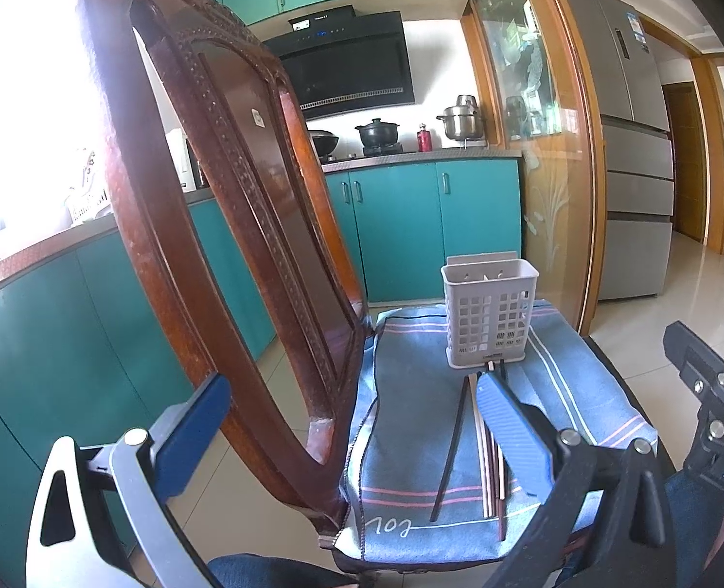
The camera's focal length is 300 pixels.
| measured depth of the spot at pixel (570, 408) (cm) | 30.9 |
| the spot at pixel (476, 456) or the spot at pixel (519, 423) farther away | spot at pixel (476, 456) |
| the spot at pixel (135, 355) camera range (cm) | 61.3 |
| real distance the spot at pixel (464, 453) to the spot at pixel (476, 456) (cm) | 1.7 |
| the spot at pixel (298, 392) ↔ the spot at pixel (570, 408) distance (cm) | 95.2 |
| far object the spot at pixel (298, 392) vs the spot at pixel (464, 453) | spot at pixel (298, 392) |
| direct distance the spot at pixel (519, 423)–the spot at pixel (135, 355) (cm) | 84.9 |
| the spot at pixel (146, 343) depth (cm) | 65.3 |
